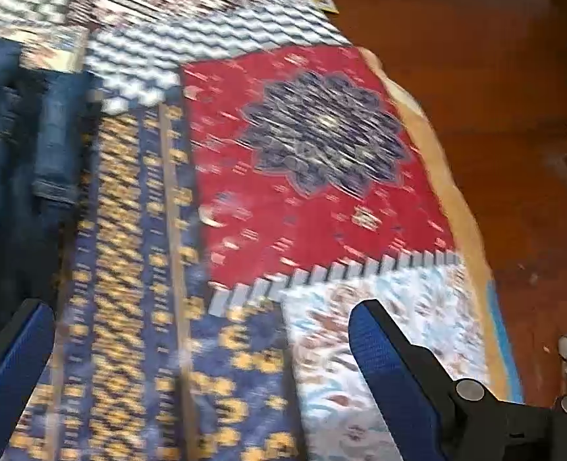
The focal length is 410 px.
Question: Distance of the point at [474, 46] from the lens?
Answer: roughly 116.1 centimeters

Question: Can you tell me which is farther away, the surface at [325, 246] or the surface at [448, 186]?
Answer: the surface at [448, 186]

Question: Estimate the distance from the camera to the surface at [446, 257].
Answer: roughly 23.6 centimeters

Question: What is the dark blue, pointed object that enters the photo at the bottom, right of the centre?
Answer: A gripper finger

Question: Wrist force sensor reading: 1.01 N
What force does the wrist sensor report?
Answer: 1.01 N

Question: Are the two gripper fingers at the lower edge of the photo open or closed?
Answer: Open, with a gap between them

Question: i need the depth for the surface at [391, 91]
Answer: roughly 31.3 centimeters

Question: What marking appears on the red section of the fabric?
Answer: It bears a large dark blue, flower-like medallion with a pale centre.

